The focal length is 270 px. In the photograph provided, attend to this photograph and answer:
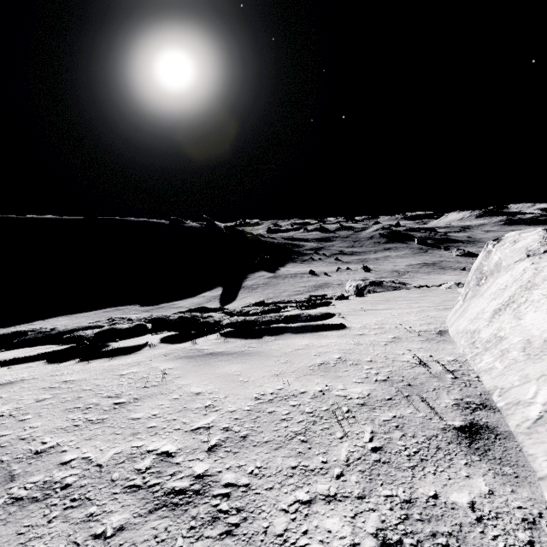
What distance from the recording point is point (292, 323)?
5223mm

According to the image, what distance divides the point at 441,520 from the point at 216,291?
204ft

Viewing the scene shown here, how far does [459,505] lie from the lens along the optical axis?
1.22 metres

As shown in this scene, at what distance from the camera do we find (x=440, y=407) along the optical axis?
6.70 ft

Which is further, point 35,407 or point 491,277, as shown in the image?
point 491,277

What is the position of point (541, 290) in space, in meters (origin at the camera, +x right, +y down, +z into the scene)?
(2.87, 0.18, 2.93)

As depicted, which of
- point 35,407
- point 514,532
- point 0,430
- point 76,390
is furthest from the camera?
point 76,390

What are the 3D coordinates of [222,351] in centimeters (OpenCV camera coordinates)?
(-70, 108, 377)

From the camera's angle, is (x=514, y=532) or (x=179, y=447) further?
(x=179, y=447)

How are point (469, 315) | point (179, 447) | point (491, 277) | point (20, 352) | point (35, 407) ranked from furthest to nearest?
point (20, 352)
point (491, 277)
point (469, 315)
point (35, 407)
point (179, 447)

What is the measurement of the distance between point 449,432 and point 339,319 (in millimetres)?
4498

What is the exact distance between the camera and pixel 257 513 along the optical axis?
1.21 m

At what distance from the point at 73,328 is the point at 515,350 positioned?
6936 mm

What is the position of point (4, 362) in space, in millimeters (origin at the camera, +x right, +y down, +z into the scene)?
(-4895, 1626, 4980)

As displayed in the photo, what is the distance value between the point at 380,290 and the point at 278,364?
76.8ft

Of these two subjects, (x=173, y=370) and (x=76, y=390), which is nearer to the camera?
(x=76, y=390)

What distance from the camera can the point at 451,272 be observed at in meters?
67.4

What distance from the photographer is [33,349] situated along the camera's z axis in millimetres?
6930

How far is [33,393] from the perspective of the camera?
8.46 ft

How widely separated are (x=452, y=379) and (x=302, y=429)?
1599 mm

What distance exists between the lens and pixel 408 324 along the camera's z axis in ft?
16.6

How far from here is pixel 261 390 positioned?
2404 millimetres

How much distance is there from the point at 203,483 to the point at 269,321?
369 centimetres
